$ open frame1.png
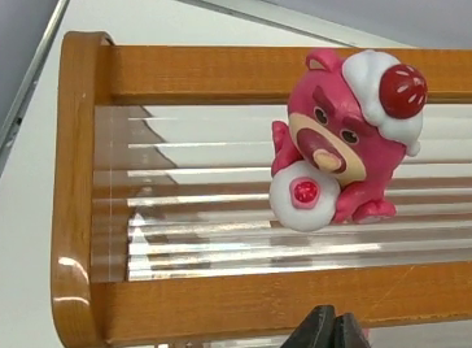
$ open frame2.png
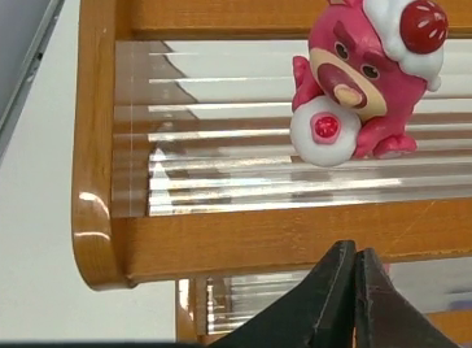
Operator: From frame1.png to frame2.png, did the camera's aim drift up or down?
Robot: down
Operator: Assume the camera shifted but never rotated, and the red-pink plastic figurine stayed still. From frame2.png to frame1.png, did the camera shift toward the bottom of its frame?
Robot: no
